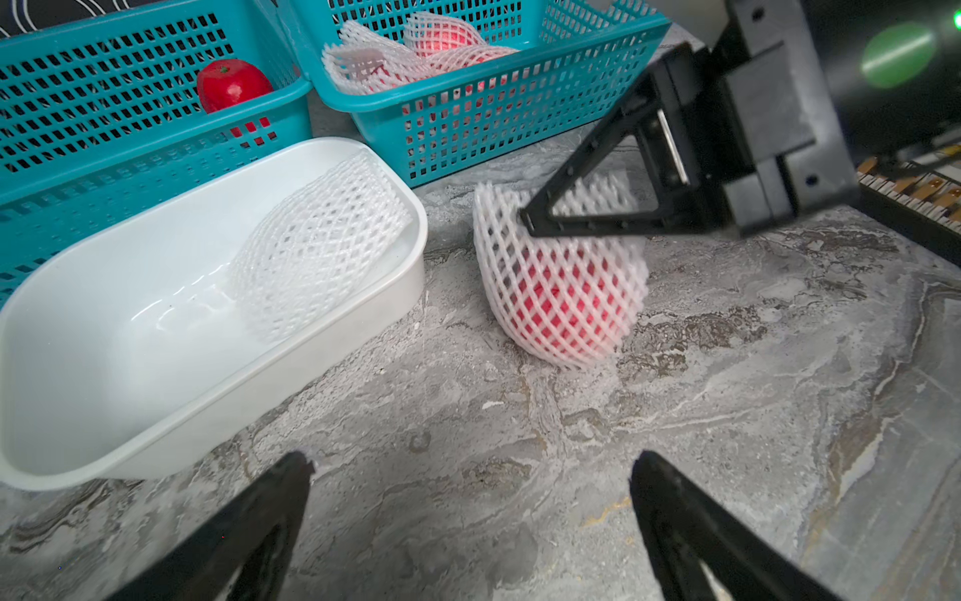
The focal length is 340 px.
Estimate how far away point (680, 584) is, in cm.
7.8
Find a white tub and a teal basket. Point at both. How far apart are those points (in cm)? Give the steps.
White tub: pixel (138, 374), depth ≈ 24.1 cm
Teal basket: pixel (81, 164), depth ≈ 20.5 cm
Difference in the image plane ≈ 12.9 cm
Depth difference = 24.1 - 20.5 = 3.6 cm
Distance = √(difference in the image plane² + depth difference²) = √(12.9² + 3.6²) = 13.4 cm
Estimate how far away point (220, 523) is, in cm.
6.8
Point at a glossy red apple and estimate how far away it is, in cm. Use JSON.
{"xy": [231, 82], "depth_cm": 33.5}
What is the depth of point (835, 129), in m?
0.111
